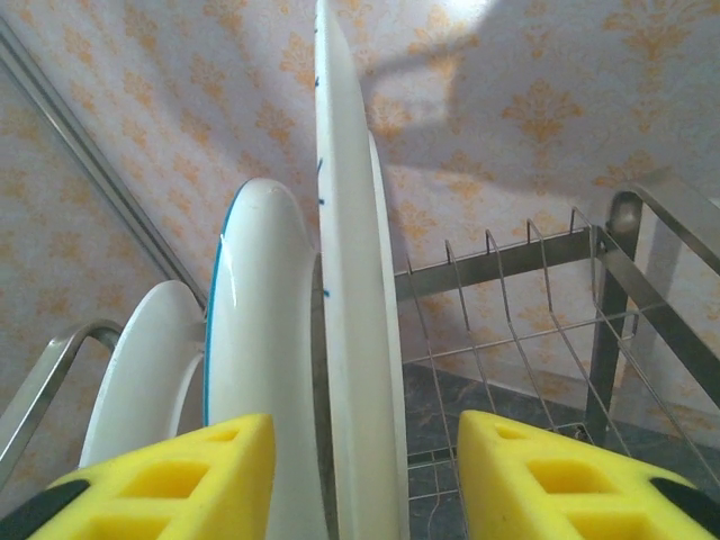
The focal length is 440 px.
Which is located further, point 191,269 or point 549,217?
point 191,269

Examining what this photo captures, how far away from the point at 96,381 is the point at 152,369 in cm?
76.2

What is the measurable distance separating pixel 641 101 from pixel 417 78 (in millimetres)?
169

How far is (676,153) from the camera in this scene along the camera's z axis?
0.312 m

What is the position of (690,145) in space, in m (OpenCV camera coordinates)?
(0.228, -0.084, 0.305)

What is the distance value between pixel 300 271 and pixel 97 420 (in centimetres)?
8.8

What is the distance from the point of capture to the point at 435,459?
20.76 inches

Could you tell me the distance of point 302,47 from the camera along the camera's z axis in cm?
40.5

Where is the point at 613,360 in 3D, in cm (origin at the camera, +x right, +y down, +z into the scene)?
(22.4, 8.5, 39.3)

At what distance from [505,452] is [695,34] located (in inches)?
12.25

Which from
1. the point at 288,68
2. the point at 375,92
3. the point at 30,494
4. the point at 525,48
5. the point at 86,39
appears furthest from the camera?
the point at 30,494

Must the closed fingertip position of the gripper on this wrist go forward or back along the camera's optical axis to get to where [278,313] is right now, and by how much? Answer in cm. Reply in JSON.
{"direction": "forward", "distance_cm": 4.1}

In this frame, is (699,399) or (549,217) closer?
(549,217)

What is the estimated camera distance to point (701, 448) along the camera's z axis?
0.497 meters

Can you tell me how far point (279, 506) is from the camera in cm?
11.5

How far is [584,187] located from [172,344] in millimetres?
332

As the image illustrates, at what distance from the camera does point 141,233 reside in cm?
81.3

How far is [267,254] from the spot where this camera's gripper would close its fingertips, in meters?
0.069

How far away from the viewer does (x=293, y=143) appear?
49.9 cm

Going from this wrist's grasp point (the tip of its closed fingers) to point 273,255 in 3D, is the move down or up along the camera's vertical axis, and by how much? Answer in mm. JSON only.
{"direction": "up", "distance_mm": 39}

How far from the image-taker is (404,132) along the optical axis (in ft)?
1.359

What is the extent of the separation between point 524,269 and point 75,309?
2.507 feet

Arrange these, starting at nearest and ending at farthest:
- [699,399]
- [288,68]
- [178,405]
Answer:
1. [178,405]
2. [288,68]
3. [699,399]

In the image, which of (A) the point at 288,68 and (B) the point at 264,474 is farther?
(A) the point at 288,68

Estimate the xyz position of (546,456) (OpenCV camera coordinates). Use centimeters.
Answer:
(2.9, 3.1, 7.0)

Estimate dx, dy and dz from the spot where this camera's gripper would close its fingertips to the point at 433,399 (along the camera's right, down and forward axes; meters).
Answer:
(0.100, 0.159, 0.545)

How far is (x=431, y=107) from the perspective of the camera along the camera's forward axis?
38.3 cm
